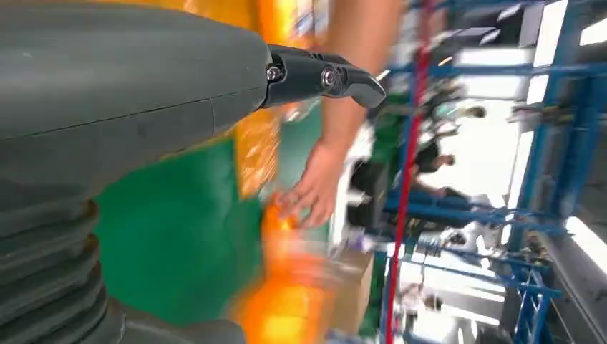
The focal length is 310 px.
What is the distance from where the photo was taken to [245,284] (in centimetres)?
54.9

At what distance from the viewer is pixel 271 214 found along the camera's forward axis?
0.54m

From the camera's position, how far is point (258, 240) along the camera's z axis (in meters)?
0.57

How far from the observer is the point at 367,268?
1.06 m

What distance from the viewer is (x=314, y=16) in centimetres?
50.3

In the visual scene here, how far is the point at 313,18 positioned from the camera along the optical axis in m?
0.50
